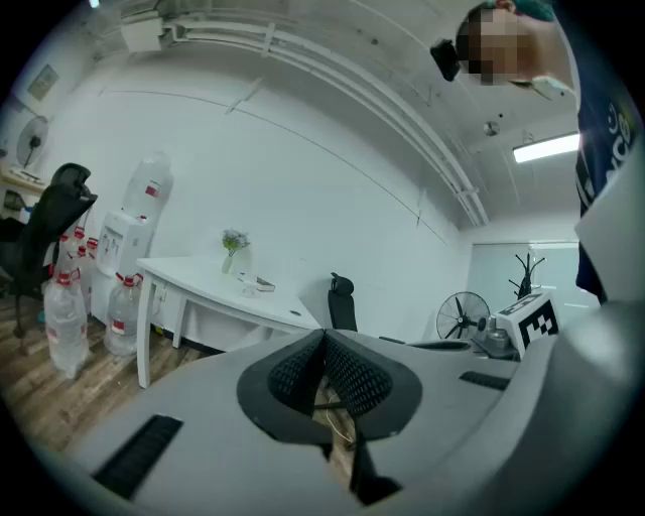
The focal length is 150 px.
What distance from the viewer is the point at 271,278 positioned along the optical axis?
1.25 m

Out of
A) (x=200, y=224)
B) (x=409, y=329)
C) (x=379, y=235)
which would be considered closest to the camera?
(x=200, y=224)

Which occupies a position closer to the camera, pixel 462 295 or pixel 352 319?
pixel 352 319

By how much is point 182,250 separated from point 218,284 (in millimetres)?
671

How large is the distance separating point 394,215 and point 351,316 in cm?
130.3

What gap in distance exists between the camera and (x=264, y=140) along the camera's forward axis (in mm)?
1196

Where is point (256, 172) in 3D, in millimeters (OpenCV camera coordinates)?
(-597, -750, 1187)

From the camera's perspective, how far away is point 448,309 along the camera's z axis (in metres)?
1.81

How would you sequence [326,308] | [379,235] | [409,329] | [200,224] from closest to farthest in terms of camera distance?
[200,224] < [326,308] < [379,235] < [409,329]

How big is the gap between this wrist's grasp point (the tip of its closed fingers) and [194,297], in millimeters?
738

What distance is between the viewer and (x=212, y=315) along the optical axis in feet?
3.52

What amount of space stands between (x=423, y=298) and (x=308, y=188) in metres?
2.14

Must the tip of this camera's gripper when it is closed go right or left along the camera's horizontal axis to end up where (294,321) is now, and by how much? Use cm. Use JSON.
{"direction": "left", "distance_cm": 14.8}

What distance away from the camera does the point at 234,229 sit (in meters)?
1.14

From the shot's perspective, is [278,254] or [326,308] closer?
[278,254]

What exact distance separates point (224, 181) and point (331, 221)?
3.386ft

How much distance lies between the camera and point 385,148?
5.683 ft

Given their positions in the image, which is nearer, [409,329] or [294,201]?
[294,201]

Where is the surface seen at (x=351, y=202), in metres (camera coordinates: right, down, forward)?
(0.287, -0.576, 1.522)

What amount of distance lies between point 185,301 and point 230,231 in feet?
2.47

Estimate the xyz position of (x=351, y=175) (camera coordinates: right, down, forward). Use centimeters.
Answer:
(29.8, -88.4, 152.3)

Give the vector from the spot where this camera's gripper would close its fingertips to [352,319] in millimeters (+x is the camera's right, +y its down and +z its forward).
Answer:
(252, 522, 1208)

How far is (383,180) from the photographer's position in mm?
1691

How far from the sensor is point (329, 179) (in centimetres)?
143.1

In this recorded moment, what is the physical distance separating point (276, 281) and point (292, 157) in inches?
46.28

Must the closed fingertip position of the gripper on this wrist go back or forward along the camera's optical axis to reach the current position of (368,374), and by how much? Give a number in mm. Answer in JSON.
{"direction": "back", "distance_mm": 51}

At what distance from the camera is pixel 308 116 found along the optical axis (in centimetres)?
134.5
